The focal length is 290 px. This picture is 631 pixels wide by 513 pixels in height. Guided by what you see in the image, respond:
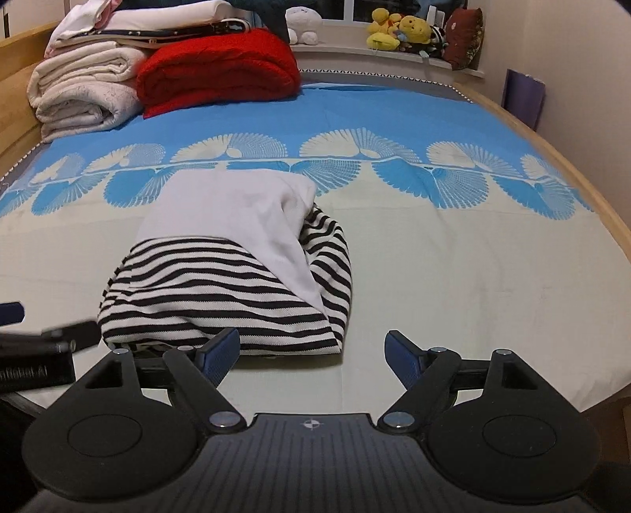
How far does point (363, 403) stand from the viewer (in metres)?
0.242

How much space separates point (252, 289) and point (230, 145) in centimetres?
49.7

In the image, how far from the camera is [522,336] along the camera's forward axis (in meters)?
0.296

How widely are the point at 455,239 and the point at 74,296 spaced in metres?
0.588

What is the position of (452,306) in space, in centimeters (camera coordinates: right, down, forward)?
(17.3, 5.4, 33.1)

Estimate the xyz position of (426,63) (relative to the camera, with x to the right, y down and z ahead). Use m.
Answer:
(0.584, -1.017, 1.170)

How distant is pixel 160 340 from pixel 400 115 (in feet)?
2.830

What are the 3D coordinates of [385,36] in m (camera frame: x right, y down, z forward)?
(0.363, -1.126, 1.117)

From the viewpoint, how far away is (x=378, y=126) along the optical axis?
0.714 m

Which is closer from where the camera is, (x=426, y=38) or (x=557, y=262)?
(x=557, y=262)

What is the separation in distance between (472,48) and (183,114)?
1.415 m

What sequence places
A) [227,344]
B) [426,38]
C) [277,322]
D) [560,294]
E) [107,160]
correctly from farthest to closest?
[426,38] > [107,160] > [560,294] > [277,322] > [227,344]

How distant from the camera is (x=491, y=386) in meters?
0.065

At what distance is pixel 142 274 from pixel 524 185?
2.501 feet

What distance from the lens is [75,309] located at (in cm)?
31.5

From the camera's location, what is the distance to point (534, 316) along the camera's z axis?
316mm

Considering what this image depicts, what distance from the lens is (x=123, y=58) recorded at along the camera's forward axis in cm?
70.0

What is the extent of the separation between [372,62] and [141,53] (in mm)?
1053

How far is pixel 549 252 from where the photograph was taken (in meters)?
0.400

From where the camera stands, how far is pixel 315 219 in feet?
1.097

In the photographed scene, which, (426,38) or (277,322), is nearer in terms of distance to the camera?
(277,322)

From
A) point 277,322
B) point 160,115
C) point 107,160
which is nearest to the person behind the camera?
point 277,322

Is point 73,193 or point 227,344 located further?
point 73,193
